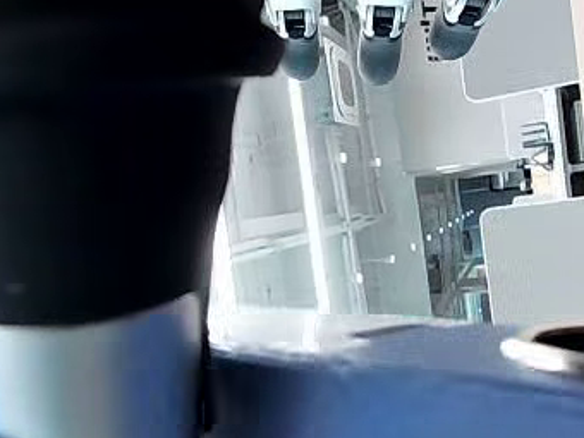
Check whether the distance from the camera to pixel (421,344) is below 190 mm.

Yes.

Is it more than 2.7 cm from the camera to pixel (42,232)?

Yes.

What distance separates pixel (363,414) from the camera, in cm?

Around 8.1 cm.

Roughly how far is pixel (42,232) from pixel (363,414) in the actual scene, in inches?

The distance is about 2.1 in.

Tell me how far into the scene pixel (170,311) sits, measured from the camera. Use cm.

It's roughly 7.1 cm from the lens.

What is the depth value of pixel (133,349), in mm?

Pixel (133,349) sits about 69 mm away.

